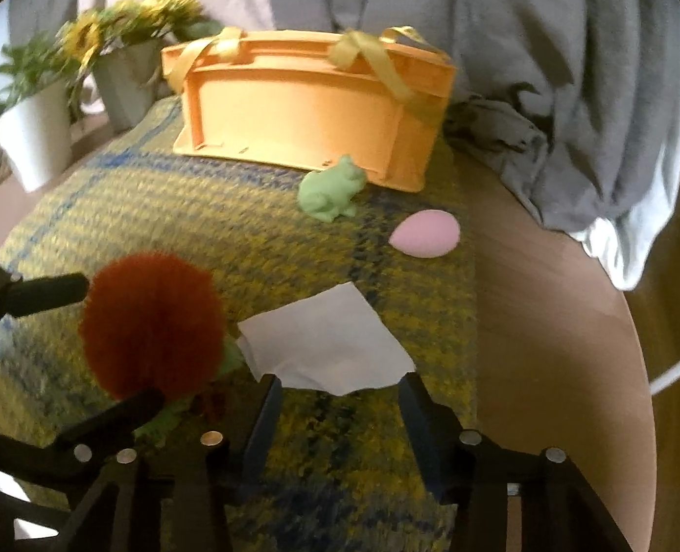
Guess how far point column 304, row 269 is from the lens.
8.2 in, roughly.

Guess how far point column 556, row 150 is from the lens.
12.0 in, roughly.

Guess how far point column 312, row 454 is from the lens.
5.0 in, roughly.

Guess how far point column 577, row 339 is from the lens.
8.2 in, roughly.

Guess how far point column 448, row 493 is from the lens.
2.3 in, roughly.

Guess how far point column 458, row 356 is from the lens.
6.9 in, roughly.

